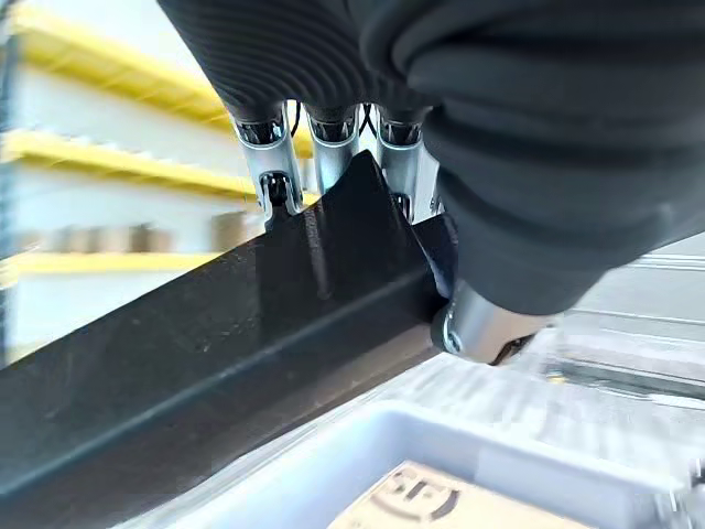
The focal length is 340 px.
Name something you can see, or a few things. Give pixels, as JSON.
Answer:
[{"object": "printed carton", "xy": [440, 503]}]

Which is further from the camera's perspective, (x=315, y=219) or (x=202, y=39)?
(x=315, y=219)

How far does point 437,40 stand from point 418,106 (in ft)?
0.14

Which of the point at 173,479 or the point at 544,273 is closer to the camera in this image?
the point at 544,273

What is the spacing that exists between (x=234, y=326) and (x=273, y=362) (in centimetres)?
1.6

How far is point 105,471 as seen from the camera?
10.4 cm

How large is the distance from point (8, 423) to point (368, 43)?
14.3cm

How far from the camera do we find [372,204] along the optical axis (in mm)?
111

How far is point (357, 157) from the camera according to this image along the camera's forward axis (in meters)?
0.13

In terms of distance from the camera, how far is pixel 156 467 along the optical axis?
10.7 centimetres

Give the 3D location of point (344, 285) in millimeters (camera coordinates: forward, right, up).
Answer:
(96, -5, 0)

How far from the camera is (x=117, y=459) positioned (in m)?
0.10

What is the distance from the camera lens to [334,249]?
103 mm

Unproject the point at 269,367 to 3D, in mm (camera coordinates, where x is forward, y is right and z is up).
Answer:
(90, -24, -22)

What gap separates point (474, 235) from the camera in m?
0.07

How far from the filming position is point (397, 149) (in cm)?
13.0

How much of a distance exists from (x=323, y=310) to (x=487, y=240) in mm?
46

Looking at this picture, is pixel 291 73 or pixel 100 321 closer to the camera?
pixel 291 73
